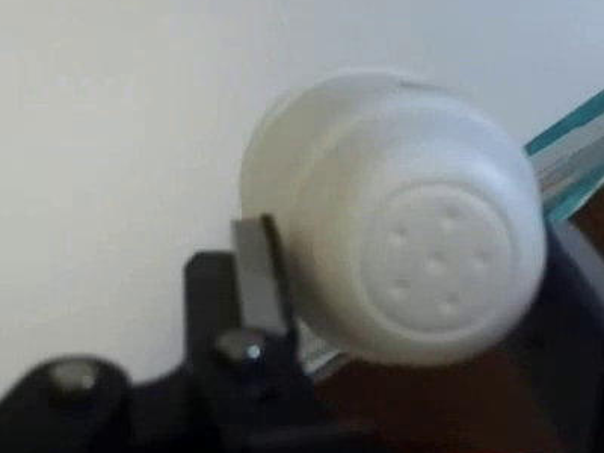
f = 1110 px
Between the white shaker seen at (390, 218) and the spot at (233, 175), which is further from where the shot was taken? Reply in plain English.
I think the spot at (233, 175).
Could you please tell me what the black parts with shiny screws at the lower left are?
Part of a gripper
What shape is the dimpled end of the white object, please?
Round
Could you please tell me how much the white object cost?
I'm sorry, but the photo doesn't show what the white object cost.
